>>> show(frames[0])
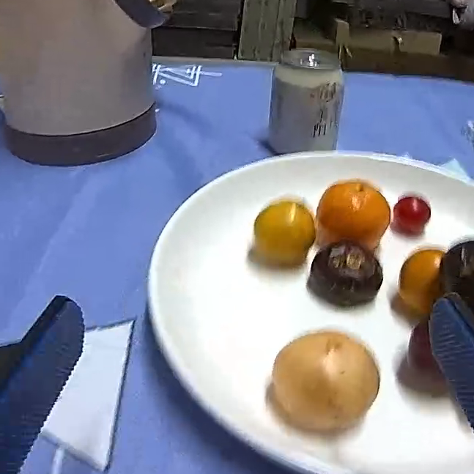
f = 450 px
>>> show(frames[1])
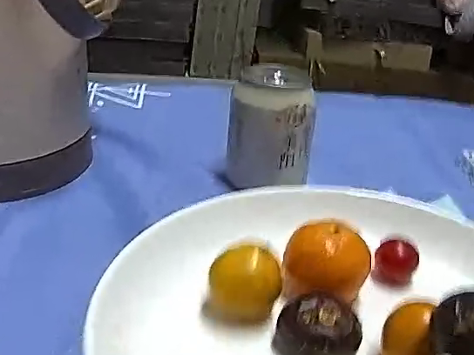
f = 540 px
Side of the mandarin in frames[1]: right.
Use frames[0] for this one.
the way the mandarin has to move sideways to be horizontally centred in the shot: left.
